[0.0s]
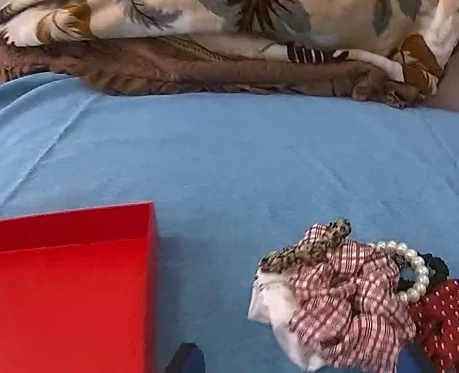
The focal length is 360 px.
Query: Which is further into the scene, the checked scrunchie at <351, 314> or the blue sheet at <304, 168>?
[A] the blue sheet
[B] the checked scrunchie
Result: [A]
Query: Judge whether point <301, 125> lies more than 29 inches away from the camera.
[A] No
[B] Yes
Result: [A]
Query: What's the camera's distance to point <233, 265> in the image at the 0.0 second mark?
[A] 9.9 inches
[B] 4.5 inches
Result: [A]
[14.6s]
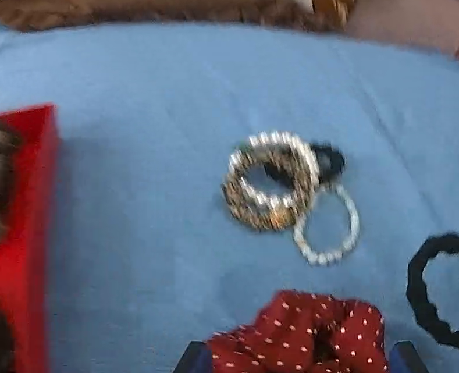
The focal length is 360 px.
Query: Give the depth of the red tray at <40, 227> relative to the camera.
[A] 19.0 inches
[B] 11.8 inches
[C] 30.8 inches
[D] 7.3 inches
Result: [D]
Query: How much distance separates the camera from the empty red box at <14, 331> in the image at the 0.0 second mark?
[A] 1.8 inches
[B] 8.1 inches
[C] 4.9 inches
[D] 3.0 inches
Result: [B]
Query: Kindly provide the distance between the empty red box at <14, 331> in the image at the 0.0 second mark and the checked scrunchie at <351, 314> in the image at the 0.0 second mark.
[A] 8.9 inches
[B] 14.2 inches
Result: [A]
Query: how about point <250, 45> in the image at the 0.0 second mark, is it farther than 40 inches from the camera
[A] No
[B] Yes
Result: [A]
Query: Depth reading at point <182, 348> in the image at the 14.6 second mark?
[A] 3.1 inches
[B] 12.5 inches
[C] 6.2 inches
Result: [C]
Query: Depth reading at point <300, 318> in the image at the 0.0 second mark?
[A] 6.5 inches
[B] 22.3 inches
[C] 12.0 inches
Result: [A]
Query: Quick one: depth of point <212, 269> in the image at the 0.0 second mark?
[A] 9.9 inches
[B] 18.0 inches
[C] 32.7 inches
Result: [A]
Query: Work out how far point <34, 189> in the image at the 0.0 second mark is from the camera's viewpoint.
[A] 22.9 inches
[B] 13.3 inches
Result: [B]
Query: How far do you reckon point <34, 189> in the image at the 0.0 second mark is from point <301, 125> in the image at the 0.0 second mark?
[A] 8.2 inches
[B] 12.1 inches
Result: [B]
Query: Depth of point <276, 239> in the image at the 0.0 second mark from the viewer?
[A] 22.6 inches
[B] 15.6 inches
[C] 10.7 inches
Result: [C]
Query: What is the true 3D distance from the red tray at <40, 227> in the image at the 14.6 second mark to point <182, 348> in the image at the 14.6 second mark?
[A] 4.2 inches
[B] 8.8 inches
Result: [A]
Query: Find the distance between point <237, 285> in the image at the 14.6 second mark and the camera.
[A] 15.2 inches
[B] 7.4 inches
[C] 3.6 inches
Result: [B]
